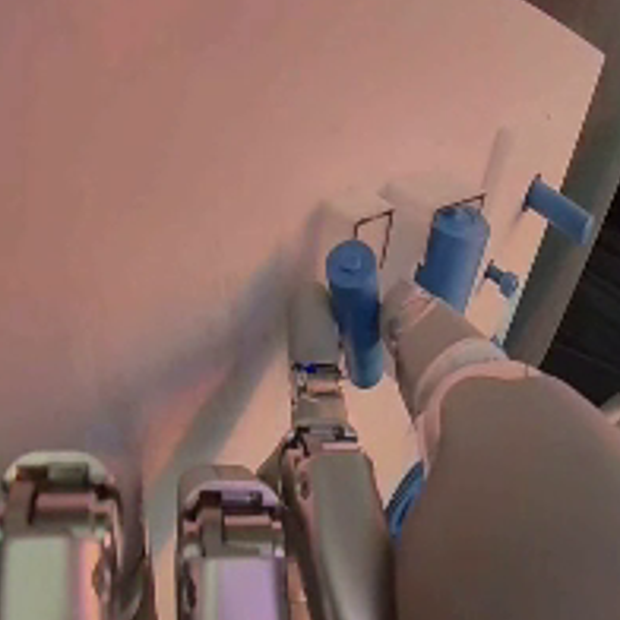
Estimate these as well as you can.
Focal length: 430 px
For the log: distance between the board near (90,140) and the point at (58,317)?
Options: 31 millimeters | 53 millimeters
31 millimeters

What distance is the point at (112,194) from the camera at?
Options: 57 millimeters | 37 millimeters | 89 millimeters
89 millimeters

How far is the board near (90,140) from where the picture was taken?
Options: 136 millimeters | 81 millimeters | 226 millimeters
81 millimeters

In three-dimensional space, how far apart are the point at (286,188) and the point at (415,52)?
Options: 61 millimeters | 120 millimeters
61 millimeters

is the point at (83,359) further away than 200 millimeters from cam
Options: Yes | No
No

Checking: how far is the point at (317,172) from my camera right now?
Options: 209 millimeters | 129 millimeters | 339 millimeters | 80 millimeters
129 millimeters

